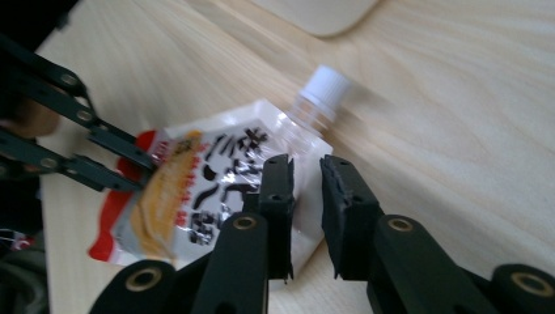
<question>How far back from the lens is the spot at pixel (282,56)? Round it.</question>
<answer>about 18 cm</answer>
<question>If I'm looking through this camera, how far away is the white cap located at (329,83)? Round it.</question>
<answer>about 13 cm</answer>
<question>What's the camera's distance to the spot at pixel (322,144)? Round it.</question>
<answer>about 11 cm</answer>
